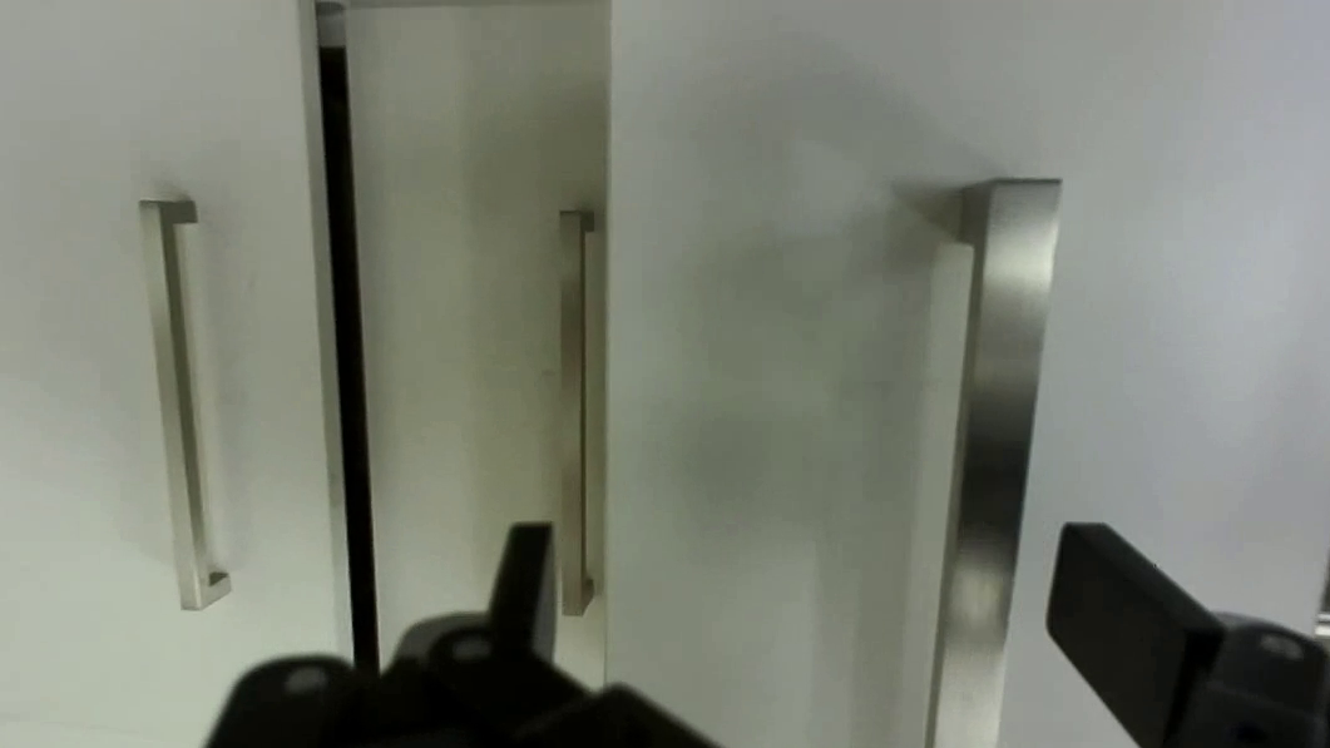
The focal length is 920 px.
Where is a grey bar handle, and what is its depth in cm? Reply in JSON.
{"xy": [201, 578], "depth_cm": 60.3}
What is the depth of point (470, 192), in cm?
54.9
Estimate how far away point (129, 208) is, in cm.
56.1
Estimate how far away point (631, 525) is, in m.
0.52
